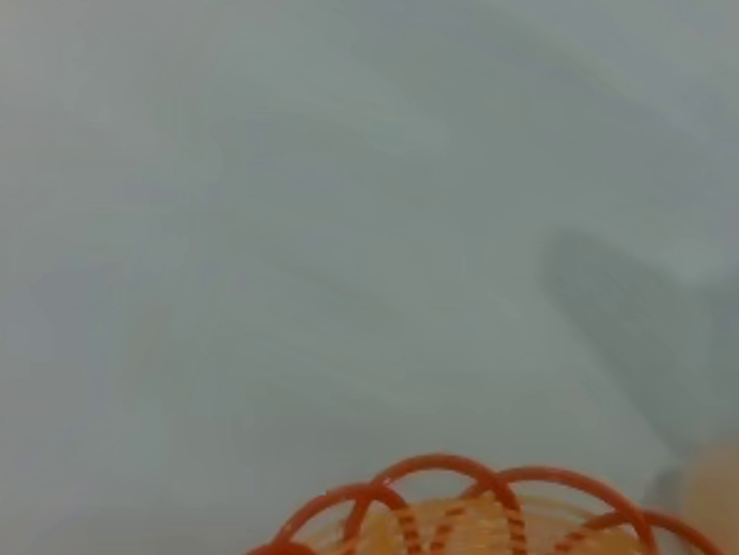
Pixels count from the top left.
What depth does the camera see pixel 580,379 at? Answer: 50.3 centimeters from the camera.
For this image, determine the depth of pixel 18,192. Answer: Looks like 49.7 centimeters.
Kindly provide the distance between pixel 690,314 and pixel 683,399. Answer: Best guess: 4.3 centimeters.
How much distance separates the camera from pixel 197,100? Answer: 55.3 centimeters or so.
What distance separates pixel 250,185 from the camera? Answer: It's about 52.7 centimeters away.
